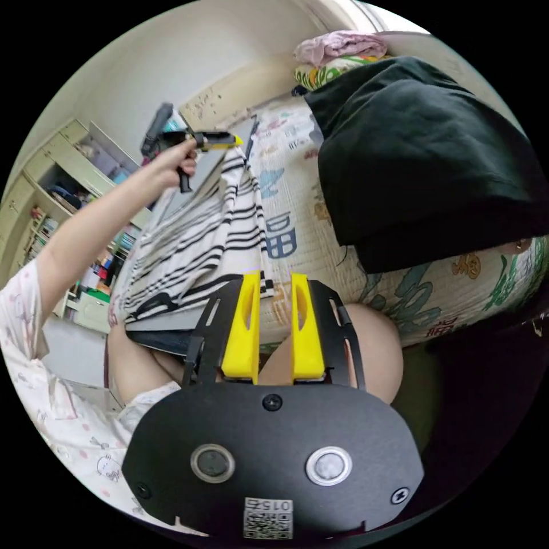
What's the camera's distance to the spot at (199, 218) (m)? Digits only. 0.530
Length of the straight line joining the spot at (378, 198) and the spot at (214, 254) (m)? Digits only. 0.376
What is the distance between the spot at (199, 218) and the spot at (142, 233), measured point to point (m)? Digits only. 1.128
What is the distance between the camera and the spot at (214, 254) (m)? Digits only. 0.401
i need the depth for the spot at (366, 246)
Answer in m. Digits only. 0.223
